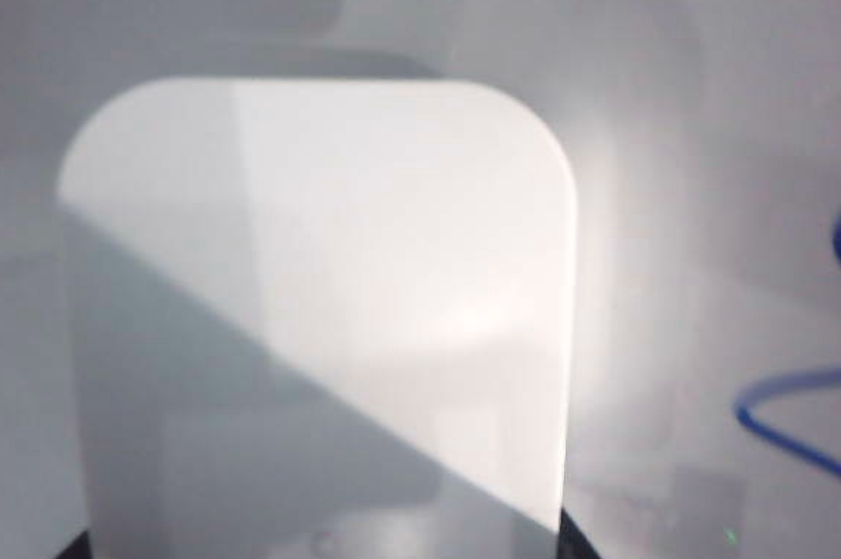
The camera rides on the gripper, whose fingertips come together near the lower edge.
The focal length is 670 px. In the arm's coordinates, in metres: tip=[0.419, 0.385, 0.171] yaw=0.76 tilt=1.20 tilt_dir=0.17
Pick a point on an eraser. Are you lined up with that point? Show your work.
Eraser: at (321, 334)
Where the gripper would land if it went straight down: (339, 531)
Gap right in the image ≈ 0.019 m, after correcting for the viewing angle (in raw pixels, the point is left of the landing spot)
Gap up in the image ≈ 0.022 m
Image right, in the arm's axes = (cos(yaw), sin(yaw)) = (cos(0.76), sin(0.76)) = (0.725, 0.689)
Image up, in the arm's axes = (-sin(yaw), cos(yaw)) = (-0.689, 0.725)
Move = gap right × image right + gap up × image up = 0.019 × (0.725, 0.689) + 0.022 × (-0.689, 0.725) = (-0.001, 0.029) m
Target = tip + move = (0.419, 0.385) + (-0.001, 0.029) = (0.418, 0.414) m
Length of the move = √((-0.001)² + 0.029²) = 0.029 m
Lined up (within 0.02 m)? 0.029 ≥ 0.02, so no
